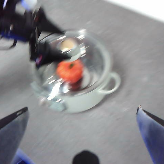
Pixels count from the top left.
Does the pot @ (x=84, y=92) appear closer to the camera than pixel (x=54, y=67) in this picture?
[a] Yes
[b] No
a
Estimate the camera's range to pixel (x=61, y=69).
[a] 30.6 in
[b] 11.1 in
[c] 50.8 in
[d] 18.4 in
d
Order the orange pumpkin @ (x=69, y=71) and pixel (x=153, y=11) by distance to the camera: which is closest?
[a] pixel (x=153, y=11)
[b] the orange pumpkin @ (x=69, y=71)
b
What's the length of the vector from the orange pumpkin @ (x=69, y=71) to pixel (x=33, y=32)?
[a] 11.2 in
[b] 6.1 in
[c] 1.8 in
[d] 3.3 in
b
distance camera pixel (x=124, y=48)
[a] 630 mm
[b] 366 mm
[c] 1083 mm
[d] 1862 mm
a
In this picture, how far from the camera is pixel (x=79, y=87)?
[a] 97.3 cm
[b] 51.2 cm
b
